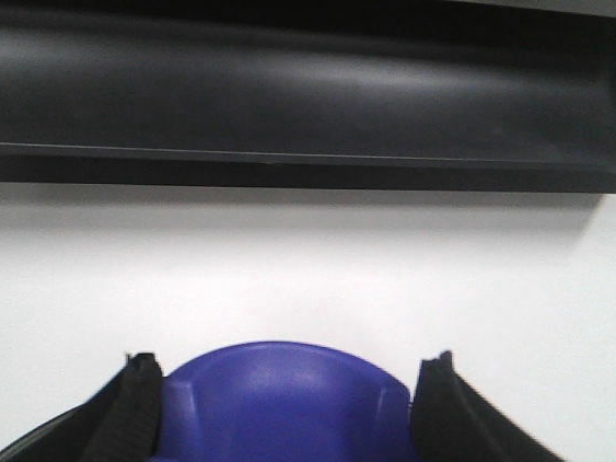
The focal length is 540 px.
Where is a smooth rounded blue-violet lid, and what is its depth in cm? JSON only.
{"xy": [283, 432], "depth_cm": 11.9}
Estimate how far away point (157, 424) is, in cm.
10.6
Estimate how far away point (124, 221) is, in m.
0.392
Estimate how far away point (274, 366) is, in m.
0.129
